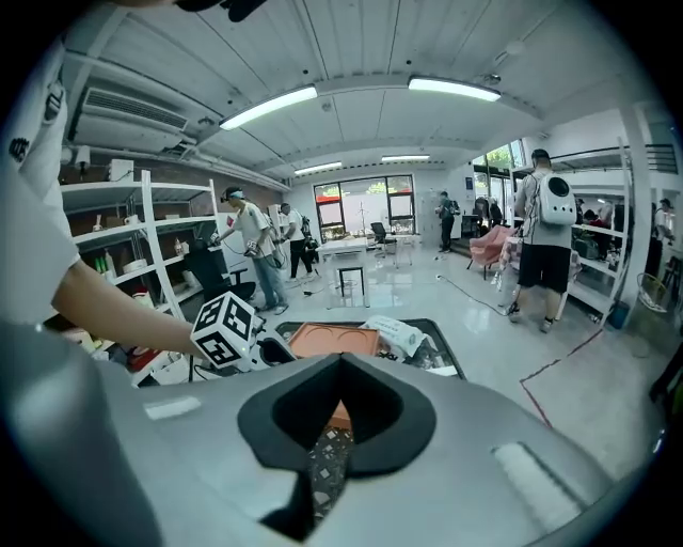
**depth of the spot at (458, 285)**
As far as I can tell, the spot at (458, 285) is 2.15 m from the camera.

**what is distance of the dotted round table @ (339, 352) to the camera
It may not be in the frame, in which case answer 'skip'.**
skip

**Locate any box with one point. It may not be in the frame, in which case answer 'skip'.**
(332, 340)

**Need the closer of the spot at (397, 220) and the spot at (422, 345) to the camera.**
Looking at the spot at (397, 220) and the spot at (422, 345), the camera sits closer to the spot at (422, 345).

